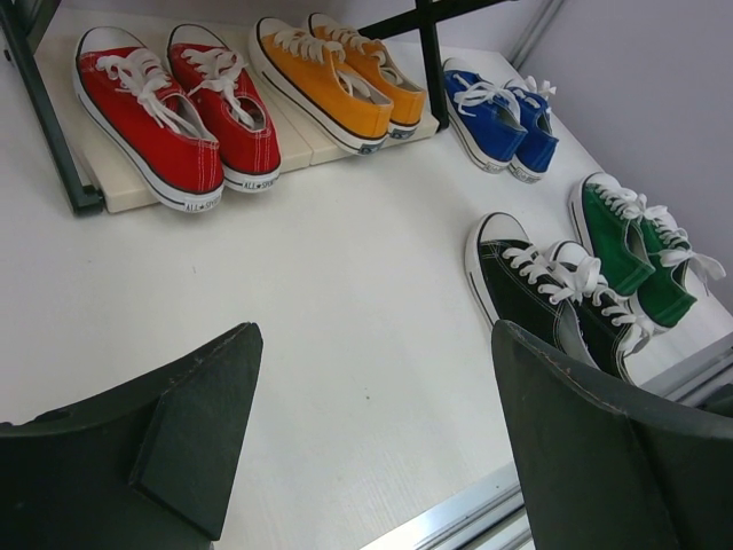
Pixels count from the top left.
(1) Moving the black shoe at pixel (614,332) horizontally to reach the red shoe at pixel (123,86): right or left?
Solution: left
(2) Will moving the gripper forward by 40 centimetres undershoot the black shoe at pixel (614,332) at the fingertips? (Y/N)
Solution: N.
(3) Up or down in the image: which way must the black shoe at pixel (614,332) move to reach the red shoe at pixel (123,86)?
Solution: up
